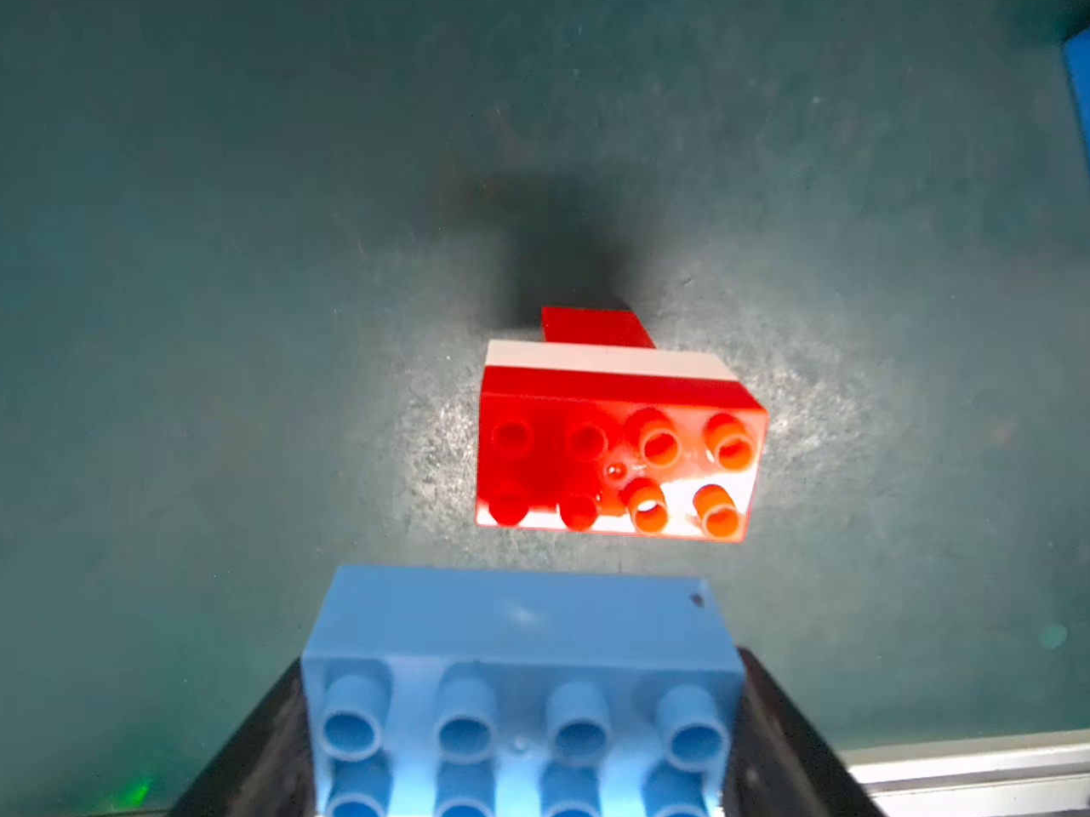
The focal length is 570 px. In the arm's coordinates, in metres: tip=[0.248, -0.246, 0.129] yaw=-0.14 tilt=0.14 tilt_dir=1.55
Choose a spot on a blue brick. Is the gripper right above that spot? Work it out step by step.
Blue brick: pixel (512, 699)
Spot straight below the gripper: (514, 700)
Gap right in the image ≈ 0.000 m
Gap up in the image ≈ 0.015 m
Image right, in the arm's axes = (cos(yaw), sin(yaw)) = (cos(-0.14), sin(-0.14)) = (0.990, -0.140)
Image up, in the arm's axes = (-sin(yaw), cos(yaw)) = (0.140, 0.990)
Move = gap right · image right + gap up · image up = 0.000 · (0.990, -0.140) + 0.015 · (0.140, 0.990) = (0.002, 0.015) m
Target = tip + move = (0.248, -0.246) + (0.002, 0.015) = (0.250, -0.231) m
Length of the move = √(0.002² + 0.015²) = 0.015 m
Lined up (within 0.02 m)? 0.015 < 0.02, so yes
